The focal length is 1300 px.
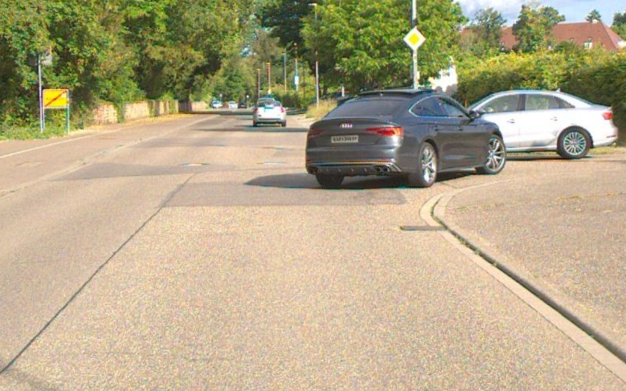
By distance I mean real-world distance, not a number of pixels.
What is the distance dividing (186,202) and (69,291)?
7717mm

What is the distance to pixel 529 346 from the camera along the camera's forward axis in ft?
26.4

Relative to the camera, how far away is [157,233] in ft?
47.0

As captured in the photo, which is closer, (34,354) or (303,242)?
(34,354)

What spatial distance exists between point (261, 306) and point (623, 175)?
1078 centimetres

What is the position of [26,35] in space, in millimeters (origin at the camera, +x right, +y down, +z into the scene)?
(-10007, -5320, 44937)

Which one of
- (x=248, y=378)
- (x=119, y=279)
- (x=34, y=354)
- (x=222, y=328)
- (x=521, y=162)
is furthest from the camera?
(x=521, y=162)

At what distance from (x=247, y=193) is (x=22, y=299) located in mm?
8900

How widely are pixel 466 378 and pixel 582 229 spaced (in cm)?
693

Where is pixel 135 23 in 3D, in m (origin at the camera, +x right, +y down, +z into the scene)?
(-10.21, -9.43, 73.97)

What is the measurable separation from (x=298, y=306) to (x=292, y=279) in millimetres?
1292

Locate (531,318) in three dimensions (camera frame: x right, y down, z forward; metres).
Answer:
(1.50, 0.80, 9.05)

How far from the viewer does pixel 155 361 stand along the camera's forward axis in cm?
764

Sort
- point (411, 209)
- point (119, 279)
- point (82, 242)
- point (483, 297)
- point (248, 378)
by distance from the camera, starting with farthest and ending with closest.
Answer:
1. point (411, 209)
2. point (82, 242)
3. point (119, 279)
4. point (483, 297)
5. point (248, 378)

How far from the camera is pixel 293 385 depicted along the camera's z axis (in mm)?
7017

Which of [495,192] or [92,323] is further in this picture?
[495,192]

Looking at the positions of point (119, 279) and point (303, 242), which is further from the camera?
point (303, 242)

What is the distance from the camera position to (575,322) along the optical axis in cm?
884

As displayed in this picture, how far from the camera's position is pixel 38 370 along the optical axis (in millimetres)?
7460

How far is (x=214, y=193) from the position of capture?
19318 mm

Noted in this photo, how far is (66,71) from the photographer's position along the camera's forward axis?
5417cm

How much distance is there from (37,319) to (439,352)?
3.02 metres

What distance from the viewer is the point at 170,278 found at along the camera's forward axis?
10.9 metres
